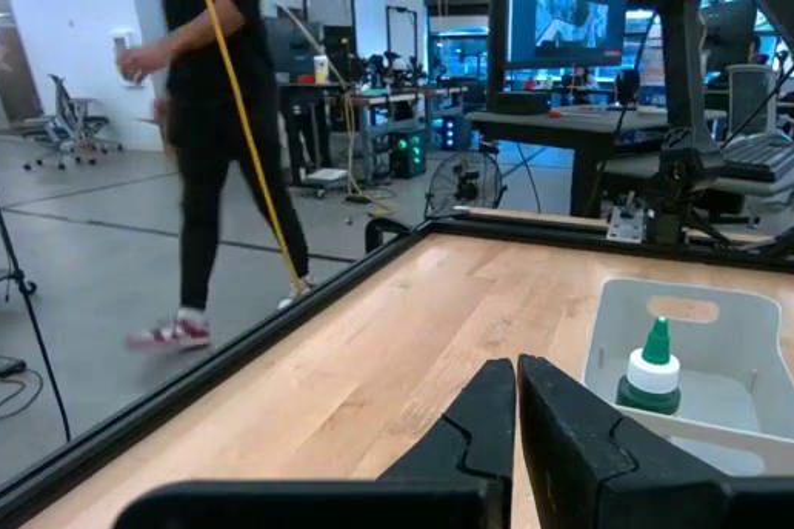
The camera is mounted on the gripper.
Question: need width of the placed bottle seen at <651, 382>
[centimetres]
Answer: ~2.8 centimetres

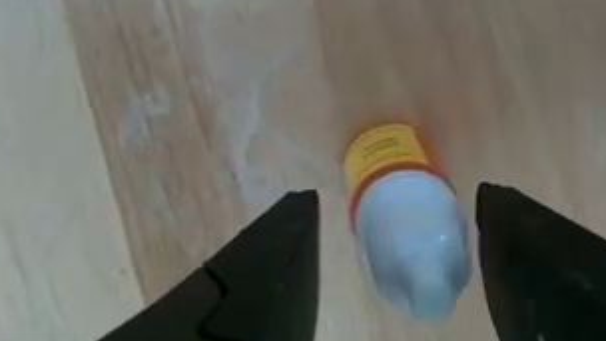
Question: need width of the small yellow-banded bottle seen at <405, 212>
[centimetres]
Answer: ~1.6 centimetres

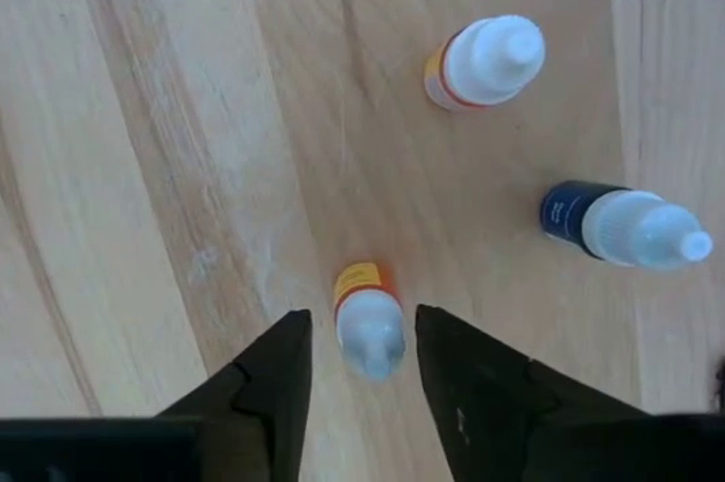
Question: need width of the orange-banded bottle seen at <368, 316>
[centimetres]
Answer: ~1.5 centimetres

